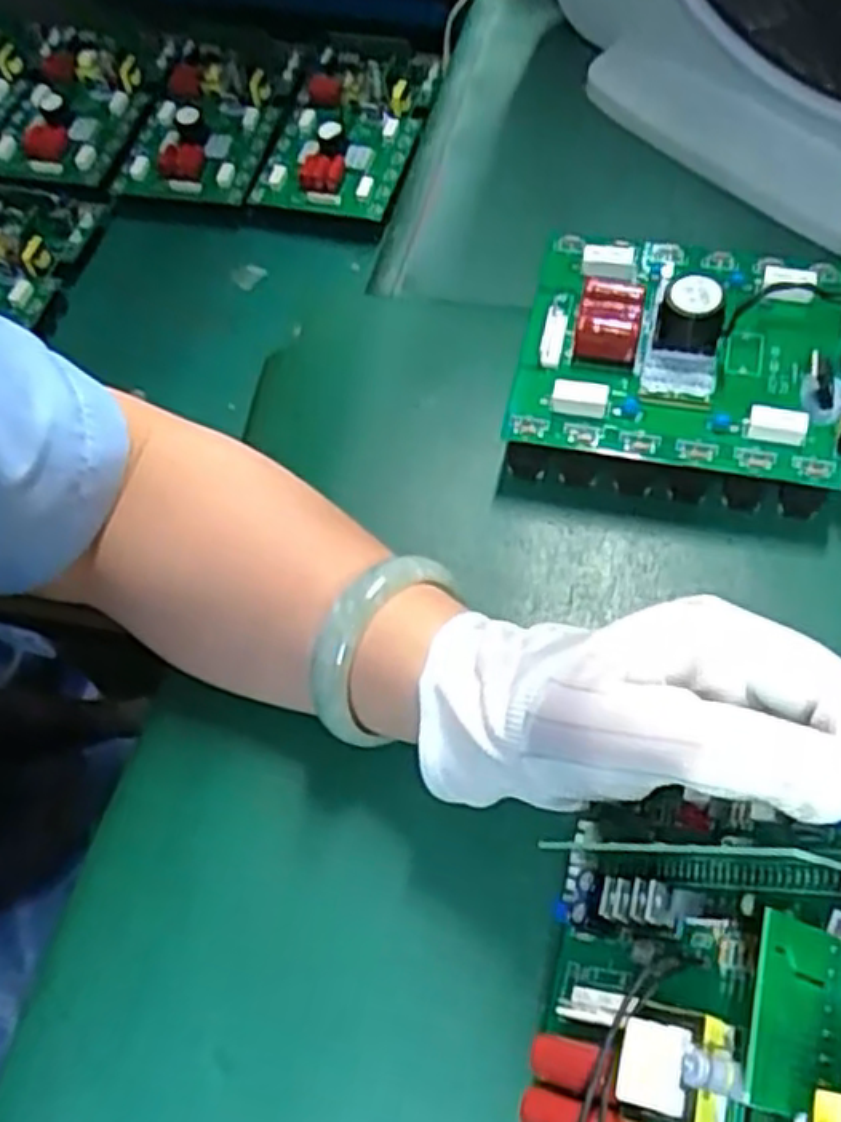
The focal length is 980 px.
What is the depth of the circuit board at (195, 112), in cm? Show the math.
Endpoints: (112, 190), (299, 54)
Real span ≈ 22.1 cm
Span in pixels = √((299 - 112)² + (190 - 54)²) = 231 px
Distance from the camera = focal length · real span / span in pixels = 980 · 22.1 / 231 = 93.8 cm
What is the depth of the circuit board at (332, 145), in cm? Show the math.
Endpoints: (248, 203), (437, 58)
Real span ≈ 22.3 cm
Span in pixels = √((437 - 248)² + (203 - 58)²) = 238 px
Distance from the camera = focal length · real span / span in pixels = 980 · 22.3 / 238 = 91.8 cm
